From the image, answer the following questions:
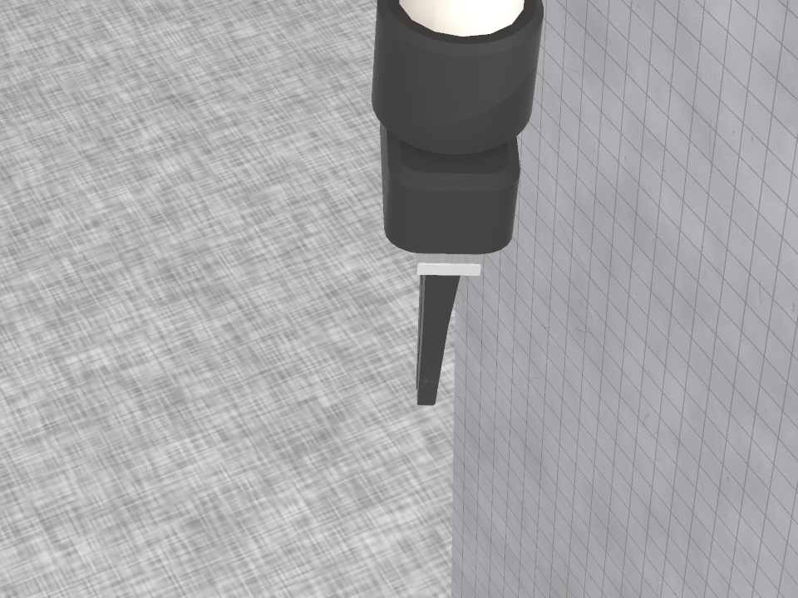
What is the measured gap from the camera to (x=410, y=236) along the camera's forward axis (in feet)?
2.68

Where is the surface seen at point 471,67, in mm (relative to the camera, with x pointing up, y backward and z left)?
(81, -778, -25)

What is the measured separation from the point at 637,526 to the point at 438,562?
3.203 ft

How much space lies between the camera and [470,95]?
0.79 metres

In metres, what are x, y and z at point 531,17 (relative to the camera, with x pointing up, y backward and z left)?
(0.099, -0.788, -0.047)

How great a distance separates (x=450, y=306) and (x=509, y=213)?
6.9 cm

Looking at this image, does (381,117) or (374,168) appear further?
(374,168)

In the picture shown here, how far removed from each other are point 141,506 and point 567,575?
38.00 inches

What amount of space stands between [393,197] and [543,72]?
0.39 m

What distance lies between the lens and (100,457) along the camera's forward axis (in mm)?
2338

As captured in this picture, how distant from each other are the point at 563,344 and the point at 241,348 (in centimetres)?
120.0

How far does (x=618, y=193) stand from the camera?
3.775ft

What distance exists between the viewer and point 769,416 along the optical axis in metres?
1.08

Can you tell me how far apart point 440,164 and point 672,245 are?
33.2cm

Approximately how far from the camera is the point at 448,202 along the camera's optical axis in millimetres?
805

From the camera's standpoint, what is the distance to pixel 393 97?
80.0 centimetres

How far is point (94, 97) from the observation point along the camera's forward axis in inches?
108.93

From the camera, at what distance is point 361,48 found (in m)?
2.83

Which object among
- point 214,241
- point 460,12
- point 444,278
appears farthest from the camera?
point 214,241

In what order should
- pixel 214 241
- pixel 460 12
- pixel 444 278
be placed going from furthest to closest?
pixel 214 241 → pixel 444 278 → pixel 460 12

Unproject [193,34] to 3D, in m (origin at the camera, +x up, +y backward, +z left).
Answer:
(0.339, -2.857, 0.263)

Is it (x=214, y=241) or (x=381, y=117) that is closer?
(x=381, y=117)
